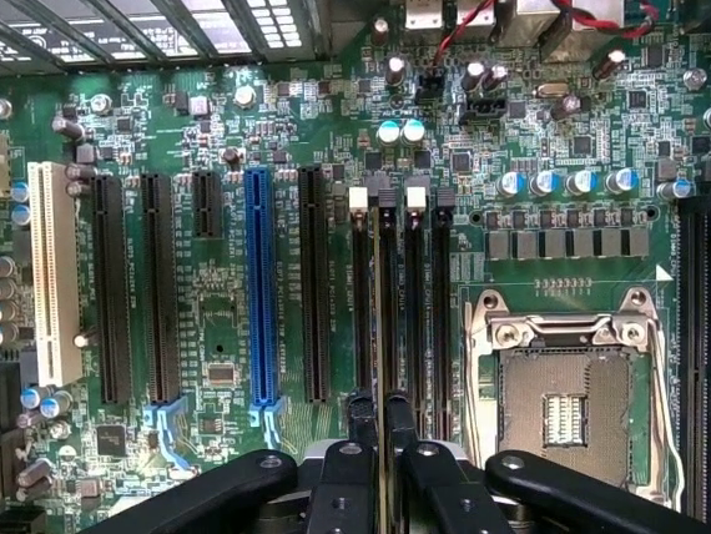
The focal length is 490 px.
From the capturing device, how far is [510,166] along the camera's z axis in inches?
7.47

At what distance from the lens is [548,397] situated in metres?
0.190

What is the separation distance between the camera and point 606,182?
0.616 feet

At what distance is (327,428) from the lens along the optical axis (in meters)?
0.194

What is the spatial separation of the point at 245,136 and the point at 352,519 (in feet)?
0.496

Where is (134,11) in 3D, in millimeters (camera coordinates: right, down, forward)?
(-69, -80, 151)

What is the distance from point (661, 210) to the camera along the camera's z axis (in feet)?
0.621

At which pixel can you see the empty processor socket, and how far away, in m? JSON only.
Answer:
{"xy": [564, 392], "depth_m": 0.190}

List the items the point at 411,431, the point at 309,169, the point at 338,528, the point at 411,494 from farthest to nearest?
the point at 309,169, the point at 411,431, the point at 411,494, the point at 338,528

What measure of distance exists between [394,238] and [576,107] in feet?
0.262

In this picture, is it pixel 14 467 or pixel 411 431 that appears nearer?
pixel 411 431

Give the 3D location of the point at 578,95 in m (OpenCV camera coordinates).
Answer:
(0.084, -0.065, 0.189)

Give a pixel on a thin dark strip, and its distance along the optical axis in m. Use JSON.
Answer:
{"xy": [387, 292], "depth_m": 0.189}

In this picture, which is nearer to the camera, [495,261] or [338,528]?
[338,528]

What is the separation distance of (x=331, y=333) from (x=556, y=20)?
0.446 ft

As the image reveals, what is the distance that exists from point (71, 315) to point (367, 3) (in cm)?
16.4

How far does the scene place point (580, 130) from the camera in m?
0.189

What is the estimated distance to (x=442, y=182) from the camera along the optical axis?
0.625ft

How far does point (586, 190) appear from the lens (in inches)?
7.15
